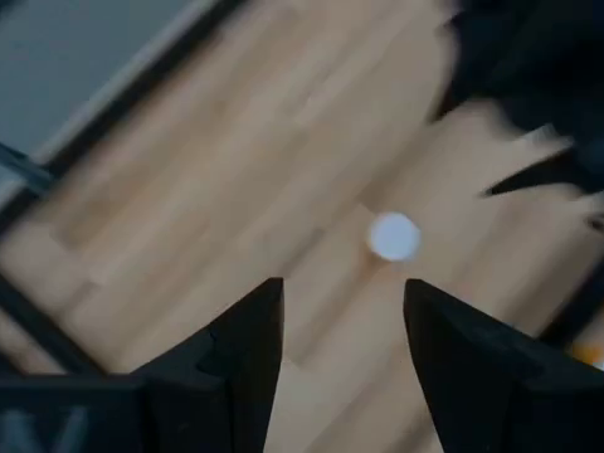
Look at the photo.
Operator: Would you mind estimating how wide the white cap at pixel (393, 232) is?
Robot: 1.9 inches.
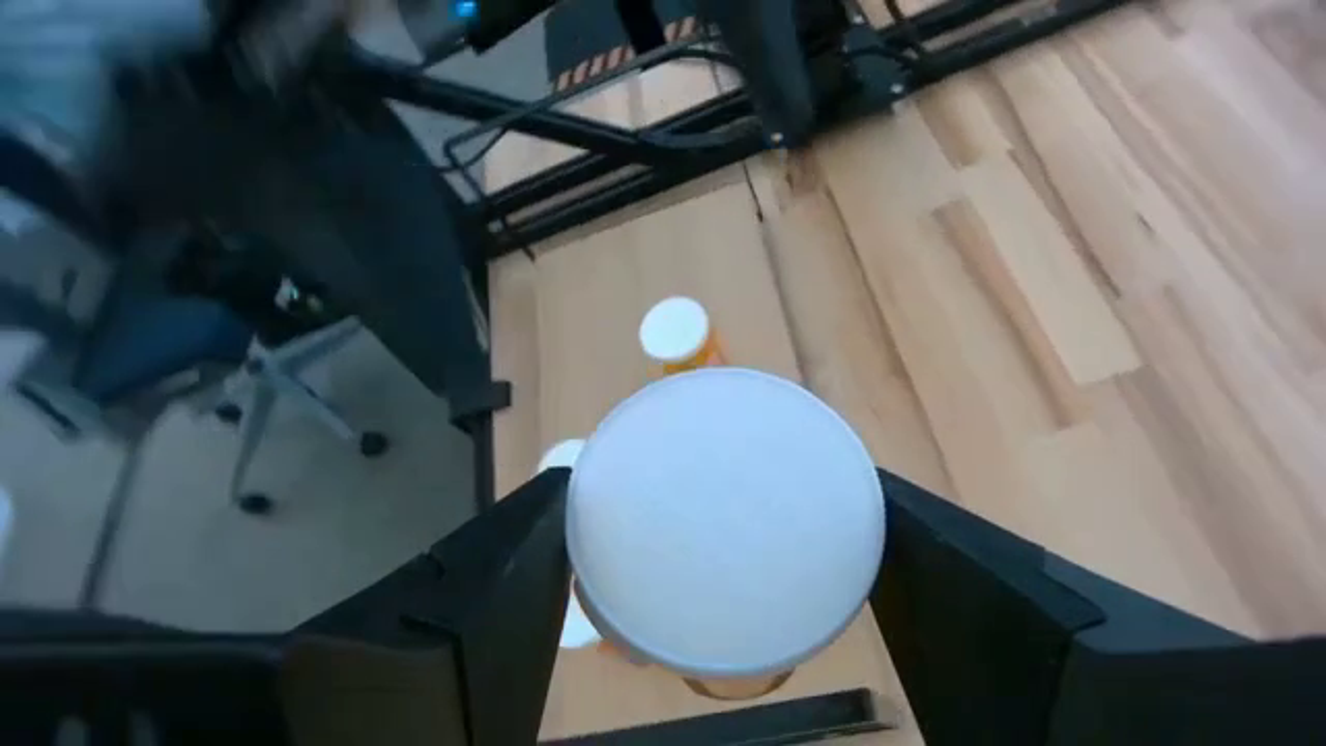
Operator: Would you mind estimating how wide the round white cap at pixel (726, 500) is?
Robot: 1.7 inches.
